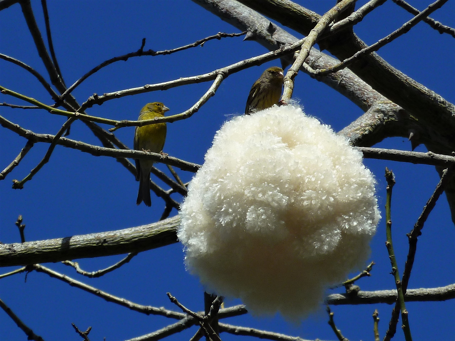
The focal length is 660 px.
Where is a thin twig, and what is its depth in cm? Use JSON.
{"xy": [194, 79], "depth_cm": 70.5}
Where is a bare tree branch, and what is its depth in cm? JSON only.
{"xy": [147, 53], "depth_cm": 89.6}
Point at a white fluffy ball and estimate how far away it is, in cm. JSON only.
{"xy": [278, 212], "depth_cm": 60.9}
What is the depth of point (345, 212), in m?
0.63
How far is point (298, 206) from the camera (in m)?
0.62
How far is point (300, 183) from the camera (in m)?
0.62
